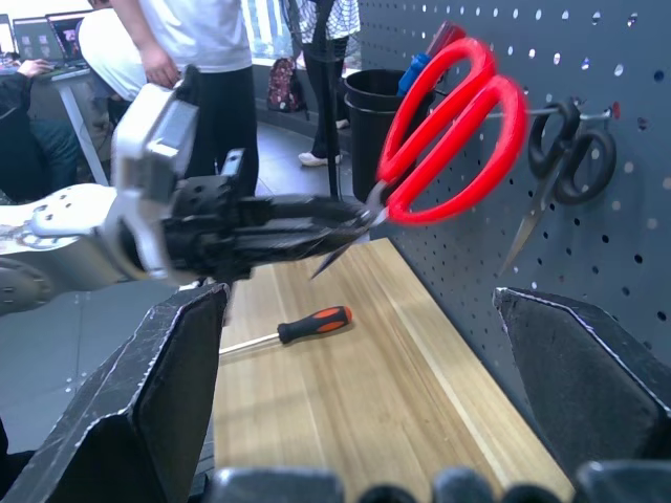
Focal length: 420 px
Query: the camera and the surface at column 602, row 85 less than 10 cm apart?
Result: No
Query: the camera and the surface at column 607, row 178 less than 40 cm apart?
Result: Yes
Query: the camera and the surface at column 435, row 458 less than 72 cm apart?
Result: Yes
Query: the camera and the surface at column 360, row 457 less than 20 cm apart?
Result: No
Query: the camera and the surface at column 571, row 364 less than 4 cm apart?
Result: No
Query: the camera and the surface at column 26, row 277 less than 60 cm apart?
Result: Yes
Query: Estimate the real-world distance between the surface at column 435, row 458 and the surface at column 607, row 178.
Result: Roughly 25.5 cm in a straight line.
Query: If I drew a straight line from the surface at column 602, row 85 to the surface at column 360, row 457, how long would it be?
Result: Approximately 32.2 cm.
